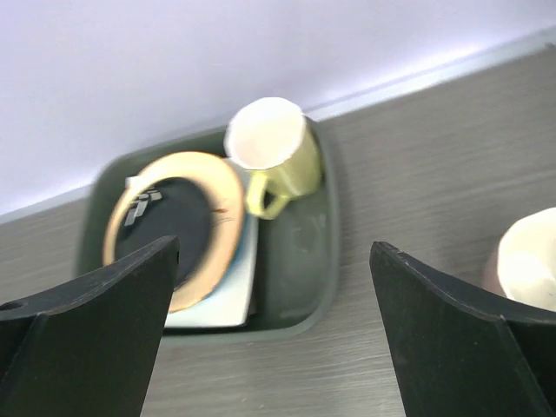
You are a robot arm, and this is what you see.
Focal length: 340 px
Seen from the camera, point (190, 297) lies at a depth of 13.9 inches.
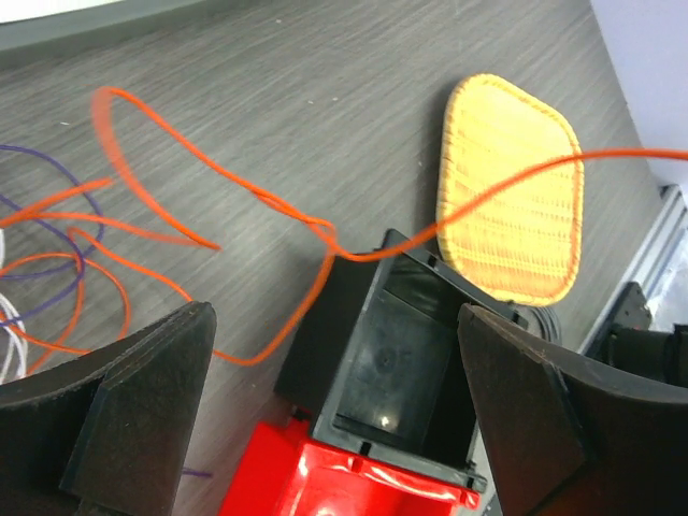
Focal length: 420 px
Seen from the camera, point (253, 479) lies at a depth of 9.3 inches.
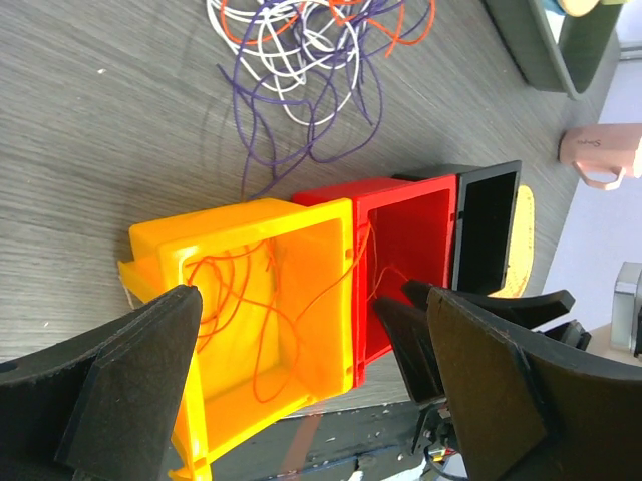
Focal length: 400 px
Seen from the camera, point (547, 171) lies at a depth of 25.9 inches.
